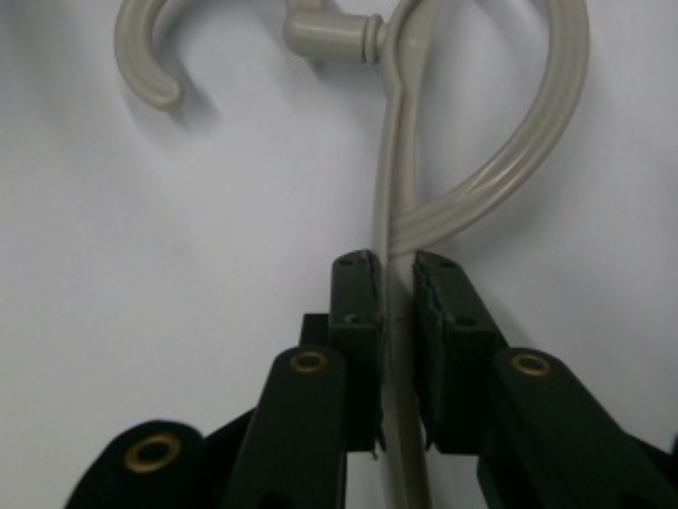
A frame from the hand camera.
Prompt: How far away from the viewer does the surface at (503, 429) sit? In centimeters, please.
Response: Approx. 6.3 centimeters.

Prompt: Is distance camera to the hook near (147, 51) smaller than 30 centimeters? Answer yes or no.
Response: Yes.

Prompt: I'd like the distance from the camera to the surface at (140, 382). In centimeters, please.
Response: Approx. 12.2 centimeters.

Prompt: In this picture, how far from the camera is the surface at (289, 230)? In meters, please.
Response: Approx. 0.132 meters.

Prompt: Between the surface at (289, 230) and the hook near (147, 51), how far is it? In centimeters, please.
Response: Approx. 6.7 centimeters.

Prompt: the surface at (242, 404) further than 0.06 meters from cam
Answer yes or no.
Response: Yes.

